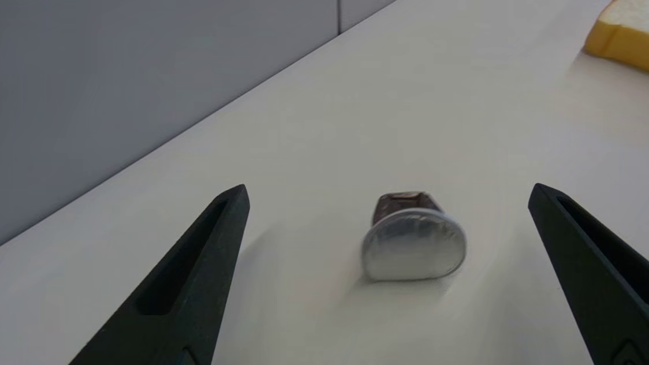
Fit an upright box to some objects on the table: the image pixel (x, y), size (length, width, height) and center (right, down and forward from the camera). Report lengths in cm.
1. brown coffee capsule: [410, 237]; [3.5, 2.8, 3.6]; [3.0, 1.9, 13.2] cm

